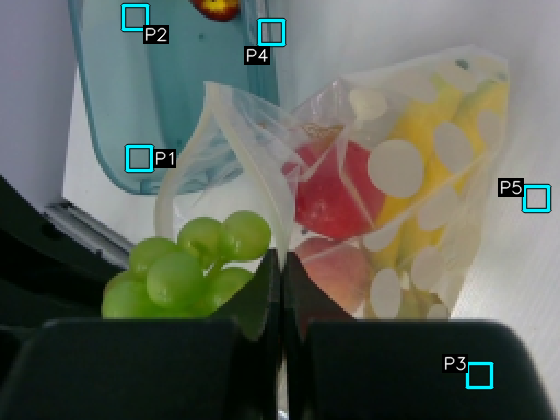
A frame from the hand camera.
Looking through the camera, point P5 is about 29 cm away.
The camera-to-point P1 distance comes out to 45 cm.
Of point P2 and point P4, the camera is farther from point P2.
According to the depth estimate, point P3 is 3 cm from the camera.
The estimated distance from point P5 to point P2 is 52 cm.
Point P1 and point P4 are 22 cm apart.
